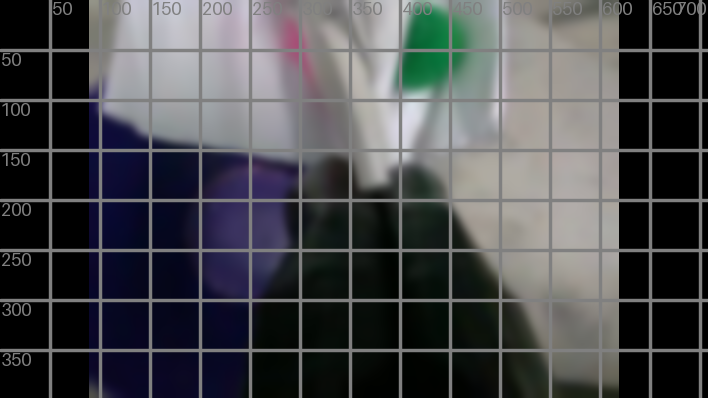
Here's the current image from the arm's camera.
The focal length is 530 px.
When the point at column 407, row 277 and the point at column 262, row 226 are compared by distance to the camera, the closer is the point at column 407, row 277.
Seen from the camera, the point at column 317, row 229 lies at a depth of 69 millimeters.
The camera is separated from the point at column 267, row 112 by 122 millimeters.
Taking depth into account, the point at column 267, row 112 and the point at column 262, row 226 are 535 millimeters apart.
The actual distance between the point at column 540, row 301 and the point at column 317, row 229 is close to 684 millimeters.
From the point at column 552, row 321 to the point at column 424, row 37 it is 651 millimeters.
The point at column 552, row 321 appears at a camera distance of 698 millimeters.
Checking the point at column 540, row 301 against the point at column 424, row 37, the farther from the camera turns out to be the point at column 540, row 301.
